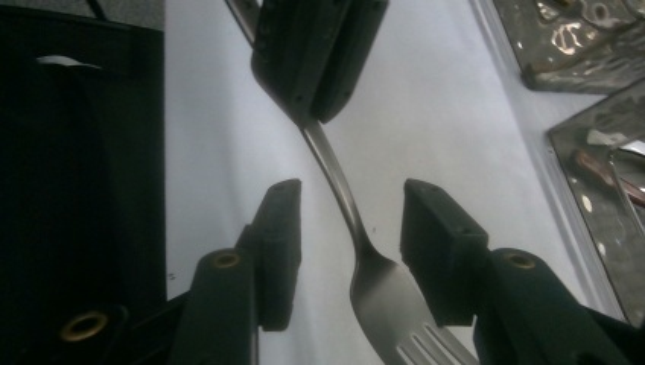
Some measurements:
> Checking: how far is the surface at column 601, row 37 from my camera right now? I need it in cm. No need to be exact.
21 cm
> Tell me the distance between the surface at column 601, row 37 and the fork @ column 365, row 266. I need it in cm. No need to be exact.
24 cm
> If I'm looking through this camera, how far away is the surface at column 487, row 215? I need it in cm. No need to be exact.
21 cm
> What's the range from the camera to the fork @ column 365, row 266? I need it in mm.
86 mm
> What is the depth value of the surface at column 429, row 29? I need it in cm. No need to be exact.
25 cm
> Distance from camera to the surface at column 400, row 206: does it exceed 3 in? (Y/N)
Y
